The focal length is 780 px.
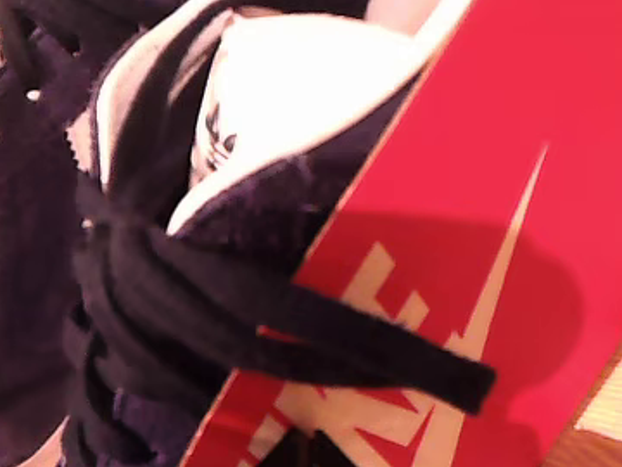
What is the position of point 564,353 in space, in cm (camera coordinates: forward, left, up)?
(15.7, -5.1, -2.4)

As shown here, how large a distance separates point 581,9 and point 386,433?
78 mm

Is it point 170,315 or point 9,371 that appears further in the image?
point 9,371

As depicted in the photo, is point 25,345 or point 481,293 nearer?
point 481,293

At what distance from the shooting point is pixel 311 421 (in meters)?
0.13

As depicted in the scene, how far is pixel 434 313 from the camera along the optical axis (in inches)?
5.32

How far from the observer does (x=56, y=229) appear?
22.1 centimetres

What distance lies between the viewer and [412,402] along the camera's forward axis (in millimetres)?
141

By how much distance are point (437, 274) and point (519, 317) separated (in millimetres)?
24

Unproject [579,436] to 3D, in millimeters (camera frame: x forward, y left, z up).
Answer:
(167, -57, -43)

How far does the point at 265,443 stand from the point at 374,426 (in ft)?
0.07

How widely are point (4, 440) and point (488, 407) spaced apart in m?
0.17

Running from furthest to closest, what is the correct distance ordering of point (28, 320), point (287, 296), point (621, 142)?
point (28, 320), point (621, 142), point (287, 296)

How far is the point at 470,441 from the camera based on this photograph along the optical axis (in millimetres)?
154

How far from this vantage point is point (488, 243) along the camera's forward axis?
0.444 feet

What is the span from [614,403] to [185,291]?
0.10 m

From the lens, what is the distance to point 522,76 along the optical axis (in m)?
0.13

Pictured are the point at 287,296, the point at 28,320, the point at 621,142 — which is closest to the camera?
the point at 287,296

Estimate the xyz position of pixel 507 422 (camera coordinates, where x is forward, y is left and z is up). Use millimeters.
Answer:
(156, -39, -38)

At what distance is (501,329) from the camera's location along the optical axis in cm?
14.6

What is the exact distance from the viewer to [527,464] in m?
0.17

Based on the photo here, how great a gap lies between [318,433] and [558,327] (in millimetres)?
57
